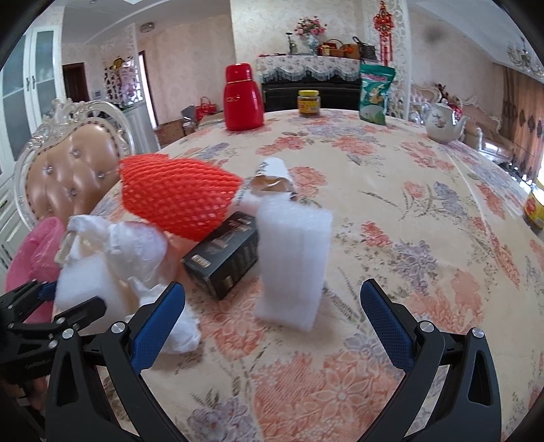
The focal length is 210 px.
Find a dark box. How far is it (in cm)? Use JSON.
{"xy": [220, 260], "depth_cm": 17.3}
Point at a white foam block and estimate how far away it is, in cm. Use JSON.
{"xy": [293, 231], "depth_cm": 13.6}
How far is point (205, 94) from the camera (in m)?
3.260
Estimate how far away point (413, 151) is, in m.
0.451
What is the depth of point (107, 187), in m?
0.534
